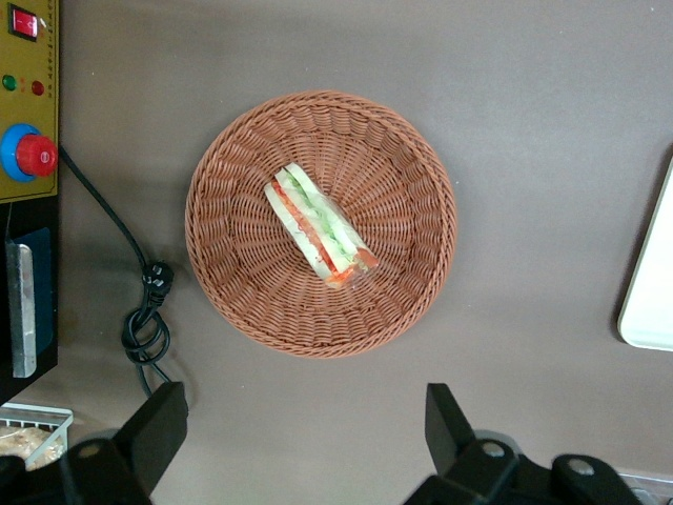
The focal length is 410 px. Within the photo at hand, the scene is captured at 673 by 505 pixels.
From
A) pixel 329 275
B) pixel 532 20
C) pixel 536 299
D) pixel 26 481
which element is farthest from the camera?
pixel 536 299

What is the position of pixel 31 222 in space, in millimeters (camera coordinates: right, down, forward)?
(-338, -39, 444)

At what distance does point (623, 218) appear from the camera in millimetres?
485

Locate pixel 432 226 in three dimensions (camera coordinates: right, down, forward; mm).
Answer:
(103, -35, 452)

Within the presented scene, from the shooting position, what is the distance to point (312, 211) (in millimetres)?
407

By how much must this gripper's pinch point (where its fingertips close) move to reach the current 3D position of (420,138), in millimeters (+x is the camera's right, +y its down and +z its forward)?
(93, -173, 247)

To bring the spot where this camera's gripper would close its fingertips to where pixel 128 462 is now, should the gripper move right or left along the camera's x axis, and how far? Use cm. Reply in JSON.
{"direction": "left", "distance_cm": 4.5}

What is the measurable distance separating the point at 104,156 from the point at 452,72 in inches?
16.22

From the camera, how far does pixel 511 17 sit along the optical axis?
1.420 feet

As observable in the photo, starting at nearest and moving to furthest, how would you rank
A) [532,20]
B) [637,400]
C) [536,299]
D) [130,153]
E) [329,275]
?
1. [329,275]
2. [532,20]
3. [130,153]
4. [536,299]
5. [637,400]

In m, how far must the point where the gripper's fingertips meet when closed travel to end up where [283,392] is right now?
0.417

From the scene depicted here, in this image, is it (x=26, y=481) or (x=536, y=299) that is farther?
(x=536, y=299)

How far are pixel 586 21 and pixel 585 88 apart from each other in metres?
0.067

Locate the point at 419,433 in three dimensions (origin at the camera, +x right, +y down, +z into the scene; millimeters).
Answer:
(111, 246, 568)

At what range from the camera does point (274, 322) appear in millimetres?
490

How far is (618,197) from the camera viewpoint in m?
0.478

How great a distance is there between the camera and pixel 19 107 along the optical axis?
400 mm

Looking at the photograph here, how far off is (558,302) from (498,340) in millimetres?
88

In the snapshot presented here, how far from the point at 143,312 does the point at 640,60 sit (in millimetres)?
644

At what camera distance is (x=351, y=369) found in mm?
543

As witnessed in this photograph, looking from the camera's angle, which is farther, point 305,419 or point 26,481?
point 305,419

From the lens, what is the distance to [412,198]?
1.535ft

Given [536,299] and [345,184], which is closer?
[345,184]

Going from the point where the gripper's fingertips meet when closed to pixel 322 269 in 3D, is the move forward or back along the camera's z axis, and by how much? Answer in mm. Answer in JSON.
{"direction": "forward", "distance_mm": 212}

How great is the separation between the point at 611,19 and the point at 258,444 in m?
0.673

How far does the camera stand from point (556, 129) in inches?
18.14

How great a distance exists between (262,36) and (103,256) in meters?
0.327
